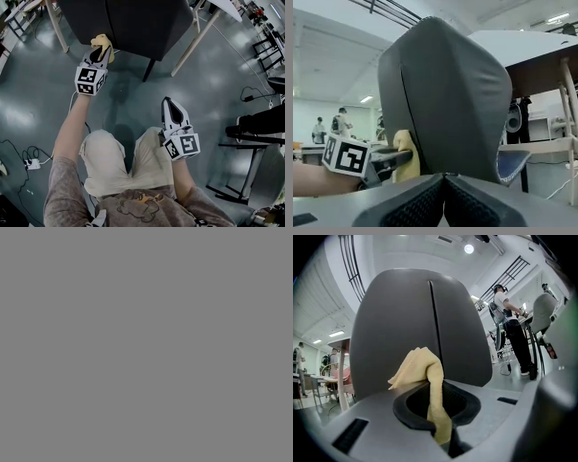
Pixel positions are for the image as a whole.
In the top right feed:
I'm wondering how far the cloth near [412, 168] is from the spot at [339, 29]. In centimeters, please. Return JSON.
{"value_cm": 292.2}
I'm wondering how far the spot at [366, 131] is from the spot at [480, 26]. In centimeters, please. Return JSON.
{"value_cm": 787.3}
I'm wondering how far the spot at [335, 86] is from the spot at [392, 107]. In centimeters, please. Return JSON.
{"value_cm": 583.5}
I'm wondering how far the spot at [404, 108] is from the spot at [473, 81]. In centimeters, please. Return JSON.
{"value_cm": 20.5}
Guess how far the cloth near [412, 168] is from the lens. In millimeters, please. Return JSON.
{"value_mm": 367}
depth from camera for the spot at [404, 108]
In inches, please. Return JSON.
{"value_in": 15.4}
